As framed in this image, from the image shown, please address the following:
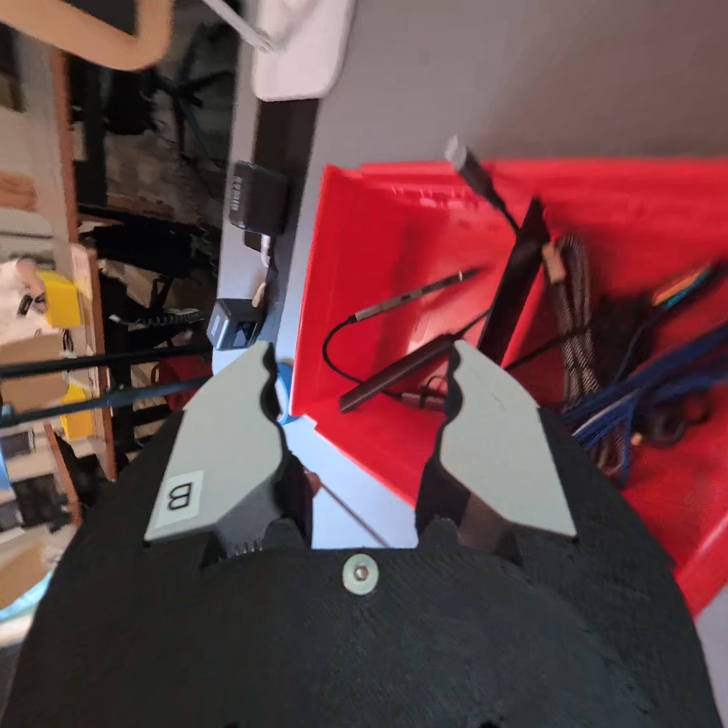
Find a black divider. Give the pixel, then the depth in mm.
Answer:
(512, 283), 190 mm

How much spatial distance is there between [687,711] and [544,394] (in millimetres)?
226

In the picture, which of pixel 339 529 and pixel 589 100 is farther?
pixel 339 529

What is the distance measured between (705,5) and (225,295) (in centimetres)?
57.9

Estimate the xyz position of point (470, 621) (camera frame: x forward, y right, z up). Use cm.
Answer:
(4.4, 1.5, -3.7)

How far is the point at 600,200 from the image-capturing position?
0.484 ft

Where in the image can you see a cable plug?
(468, 165)

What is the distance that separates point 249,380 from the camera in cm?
10.0

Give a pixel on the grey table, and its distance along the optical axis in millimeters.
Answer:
[512,79], 229 millimeters

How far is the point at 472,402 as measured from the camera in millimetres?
90

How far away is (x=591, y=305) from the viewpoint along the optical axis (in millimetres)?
211

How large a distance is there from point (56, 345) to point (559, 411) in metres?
1.899

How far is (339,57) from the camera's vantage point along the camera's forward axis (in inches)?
12.65

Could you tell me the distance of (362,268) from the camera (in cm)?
28.0

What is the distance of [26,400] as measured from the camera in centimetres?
132.2

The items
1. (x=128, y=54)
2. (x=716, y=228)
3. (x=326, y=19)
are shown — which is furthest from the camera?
(x=326, y=19)

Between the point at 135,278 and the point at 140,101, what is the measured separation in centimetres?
213.2

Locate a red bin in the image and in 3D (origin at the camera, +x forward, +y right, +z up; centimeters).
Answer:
[374,236], at (27.4, 0.9, 11.5)

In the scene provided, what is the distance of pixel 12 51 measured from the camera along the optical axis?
4.417 feet

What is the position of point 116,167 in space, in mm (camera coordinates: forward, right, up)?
(2914, -2360, 1872)

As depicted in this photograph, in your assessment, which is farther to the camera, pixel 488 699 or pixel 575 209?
pixel 575 209
